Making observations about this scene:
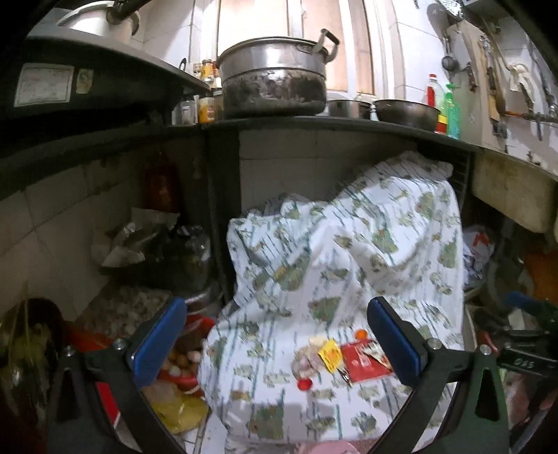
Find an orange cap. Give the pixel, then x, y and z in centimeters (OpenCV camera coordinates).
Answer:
[361, 334], at (20.0, 23.6, 44.2)

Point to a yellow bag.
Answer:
(181, 412)

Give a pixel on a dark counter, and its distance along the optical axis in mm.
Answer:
(314, 122), 400 mm

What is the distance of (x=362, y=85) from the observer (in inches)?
29.75

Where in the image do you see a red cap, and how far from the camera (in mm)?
(304, 384), 343 mm

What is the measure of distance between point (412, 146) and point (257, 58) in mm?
716

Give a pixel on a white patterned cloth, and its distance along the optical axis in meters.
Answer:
(349, 265), 0.386 meters

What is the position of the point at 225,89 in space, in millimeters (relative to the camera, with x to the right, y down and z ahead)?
(-116, -323, 386)

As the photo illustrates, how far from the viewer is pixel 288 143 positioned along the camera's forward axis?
75.4 centimetres

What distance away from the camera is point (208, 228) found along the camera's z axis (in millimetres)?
597

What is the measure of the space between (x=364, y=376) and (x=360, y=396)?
0.142ft

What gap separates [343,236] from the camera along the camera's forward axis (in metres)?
0.375

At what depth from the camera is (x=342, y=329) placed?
469mm

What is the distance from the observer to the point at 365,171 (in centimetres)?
58.0

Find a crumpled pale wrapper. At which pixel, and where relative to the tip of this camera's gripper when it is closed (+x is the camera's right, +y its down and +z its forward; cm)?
(305, 360), offset (5.4, 19.9, 22.1)

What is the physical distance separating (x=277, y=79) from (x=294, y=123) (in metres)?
0.104

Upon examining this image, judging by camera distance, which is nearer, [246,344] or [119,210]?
[246,344]

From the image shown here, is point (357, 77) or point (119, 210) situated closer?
point (119, 210)

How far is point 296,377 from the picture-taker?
0.354m

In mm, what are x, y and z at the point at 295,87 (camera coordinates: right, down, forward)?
(35, -289, 347)

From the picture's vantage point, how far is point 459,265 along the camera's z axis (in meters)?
0.448

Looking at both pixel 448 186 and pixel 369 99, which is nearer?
pixel 448 186
